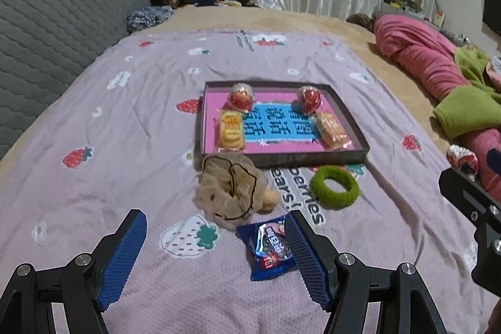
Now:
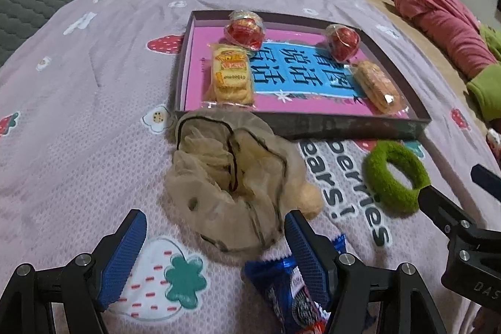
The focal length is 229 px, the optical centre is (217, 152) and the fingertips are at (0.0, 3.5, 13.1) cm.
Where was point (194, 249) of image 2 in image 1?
[211, 221]
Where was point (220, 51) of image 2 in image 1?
[224, 115]
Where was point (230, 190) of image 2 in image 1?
[230, 193]
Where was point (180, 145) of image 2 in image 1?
[205, 171]
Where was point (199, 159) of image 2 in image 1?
[215, 177]
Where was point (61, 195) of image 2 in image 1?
[134, 198]
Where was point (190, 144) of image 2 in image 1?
[210, 170]
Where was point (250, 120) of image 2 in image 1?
[241, 158]
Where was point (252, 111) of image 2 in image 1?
[243, 153]
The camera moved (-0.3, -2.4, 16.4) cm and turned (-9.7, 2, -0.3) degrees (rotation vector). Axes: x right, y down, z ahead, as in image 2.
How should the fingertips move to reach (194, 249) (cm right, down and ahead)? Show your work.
Same point in image 1: (211, 221)
Lens distortion: small
Without the rotation = (211, 221) rotated by (9.7, -2, 0.3) degrees = (203, 180)
Shift in y = 180 − 249 = -69 px
Pixels from centre = 180 − 152 = 28 px
Depth = (focal length × move down − pixels from centre × move ahead) ÷ shift = (229 × (-2.4) − 28 × 16.4) ÷ (-69) = (-549.6 − 459.2) ÷ (-69) = -1008.8 ÷ (-69) = 14.6 cm
Right of the camera ≈ -1.6 cm
Down from the camera ≈ 6.6 cm
From the fingertips = (right, down, depth) − fingertips = (-1.6, 6.6, 14.6) − (0.0, 3.5, 13.1) = (-1.6, 3.1, 1.5) cm
Between the fingers? no
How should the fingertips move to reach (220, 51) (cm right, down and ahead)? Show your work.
Same point in image 1: (224, 115)
Lens distortion: too large to triangulate
Depth by eye ≈ 24.3 cm
Right of the camera ≈ 0.3 cm
Down from the camera ≈ -11.5 cm
From the fingertips = (right, down, depth) − fingertips = (0.3, -11.5, 24.3) − (0.0, 3.5, 13.1) = (0.3, -15.0, 11.2) cm
Between the fingers? no
